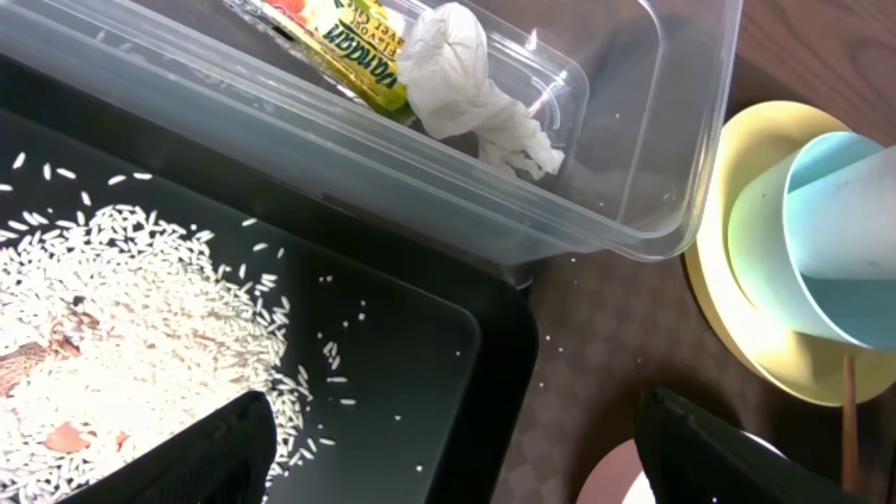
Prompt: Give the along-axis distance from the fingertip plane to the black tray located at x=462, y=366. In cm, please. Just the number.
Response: 9.7

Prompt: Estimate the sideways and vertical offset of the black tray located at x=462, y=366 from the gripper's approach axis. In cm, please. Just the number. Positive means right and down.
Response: [0.6, 6.9]

